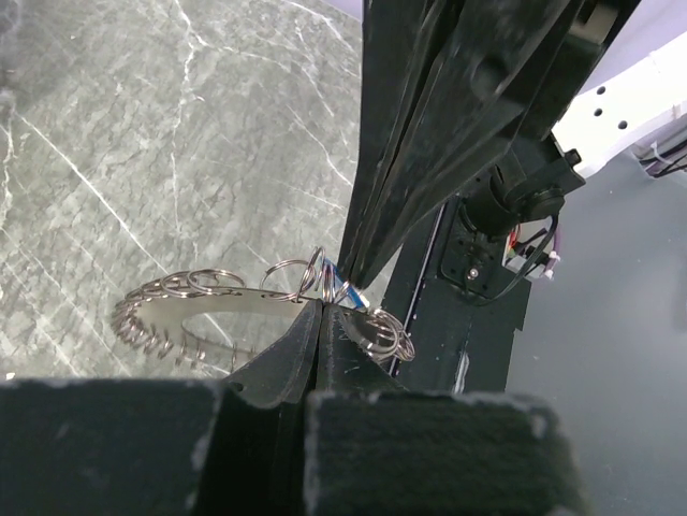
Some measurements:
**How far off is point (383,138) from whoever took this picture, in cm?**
Maybe 11.5 cm.

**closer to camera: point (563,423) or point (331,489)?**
Point (331,489), I think.

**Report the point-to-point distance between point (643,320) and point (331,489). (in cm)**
62.1 cm or so.

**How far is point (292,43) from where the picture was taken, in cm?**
Looks like 55.2 cm.

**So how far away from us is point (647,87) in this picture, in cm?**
I'd say 32.9 cm.

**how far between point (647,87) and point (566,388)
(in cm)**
30.0 cm or so.

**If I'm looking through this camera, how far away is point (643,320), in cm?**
Looks like 51.9 cm.

